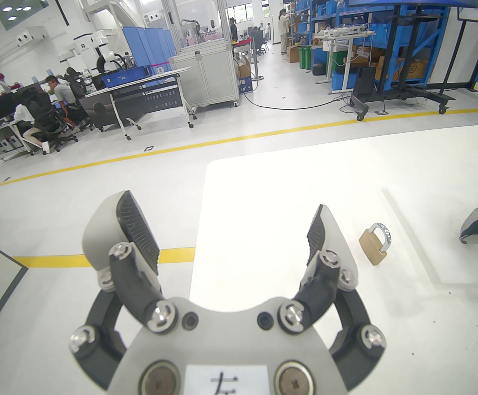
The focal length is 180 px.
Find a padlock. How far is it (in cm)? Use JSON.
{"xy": [375, 245], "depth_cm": 24.8}
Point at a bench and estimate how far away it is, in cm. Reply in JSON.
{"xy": [280, 187], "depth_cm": 40.3}
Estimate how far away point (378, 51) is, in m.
2.163
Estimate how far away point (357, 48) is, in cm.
241.1
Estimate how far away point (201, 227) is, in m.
0.362
